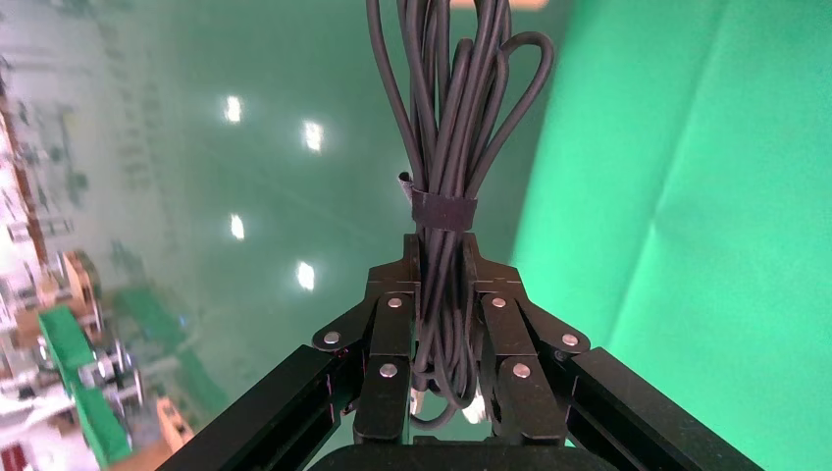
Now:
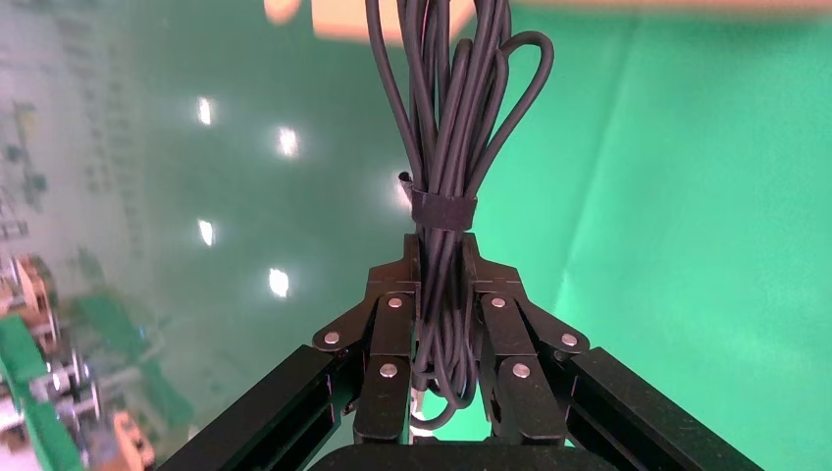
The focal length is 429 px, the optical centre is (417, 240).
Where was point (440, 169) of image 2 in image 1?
on the gripper
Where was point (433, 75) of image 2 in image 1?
on the gripper
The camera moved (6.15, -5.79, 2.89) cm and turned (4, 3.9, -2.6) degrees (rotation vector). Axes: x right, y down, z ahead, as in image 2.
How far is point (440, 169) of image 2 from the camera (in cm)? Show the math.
Same point in image 1: it moves with the camera, so can't triangulate
Estimated depth ~ 13.8 cm
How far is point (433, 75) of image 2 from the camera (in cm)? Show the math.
Same point in image 1: it moves with the camera, so can't triangulate
Estimated depth ~ 13.7 cm
